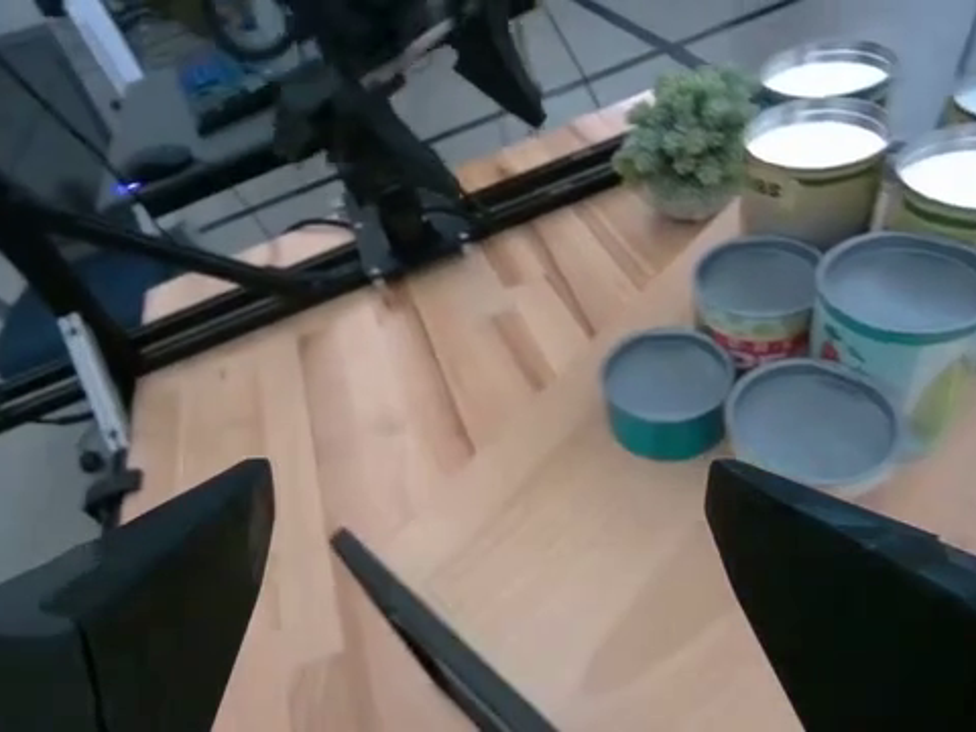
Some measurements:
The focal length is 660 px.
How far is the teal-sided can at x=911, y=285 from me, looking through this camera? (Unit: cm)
From the lens, the teal-sided can at x=911, y=285 is about 27.2 centimetres away.

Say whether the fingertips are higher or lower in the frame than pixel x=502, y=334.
In the frame, the fingertips appear lower than pixel x=502, y=334.

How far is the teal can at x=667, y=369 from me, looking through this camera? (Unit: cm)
From the lens, the teal can at x=667, y=369 is about 33.8 centimetres away.

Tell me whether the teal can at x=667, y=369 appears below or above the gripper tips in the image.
The teal can at x=667, y=369 appears above the gripper tips in the image.

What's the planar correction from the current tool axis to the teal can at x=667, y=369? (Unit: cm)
To line the gripper up with the teal can at x=667, y=369 in its own frame, it should move 10.7 centimetres to the right and 6.2 centimetres down.

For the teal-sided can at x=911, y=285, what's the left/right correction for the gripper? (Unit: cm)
Measured sideways from the fingers, the position of the teal-sided can at x=911, y=285 is 18.8 centimetres to the right.

